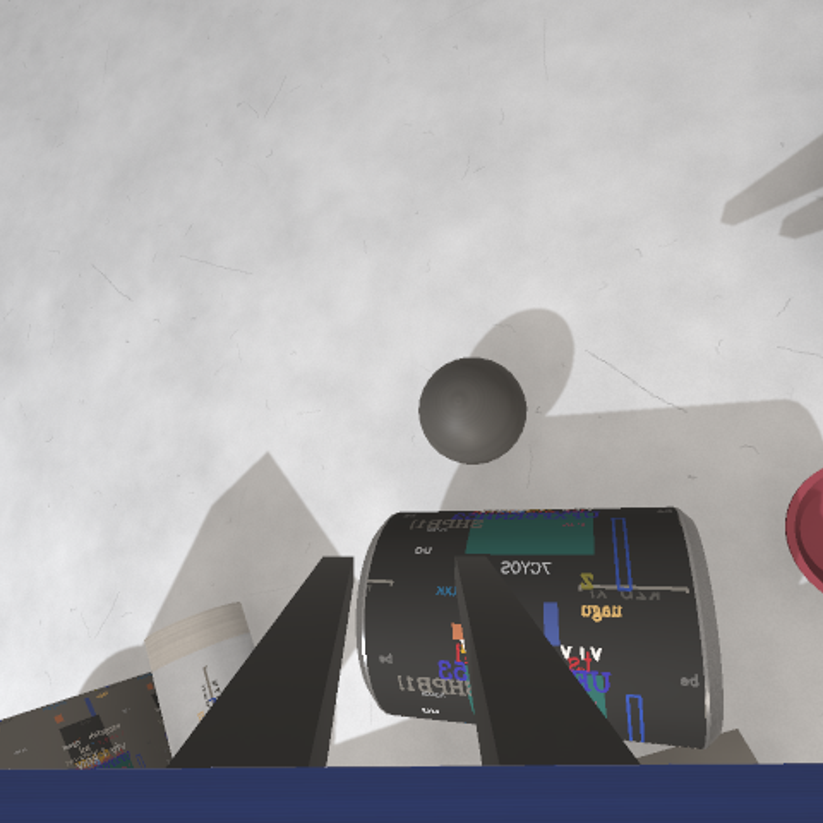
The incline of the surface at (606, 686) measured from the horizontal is 22°.
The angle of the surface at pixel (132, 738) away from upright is 0°.
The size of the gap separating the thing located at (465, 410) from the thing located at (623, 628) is 2.1 cm.
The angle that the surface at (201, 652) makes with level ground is 39°.
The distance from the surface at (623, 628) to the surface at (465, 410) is 9.3 cm.
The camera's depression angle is 67°.
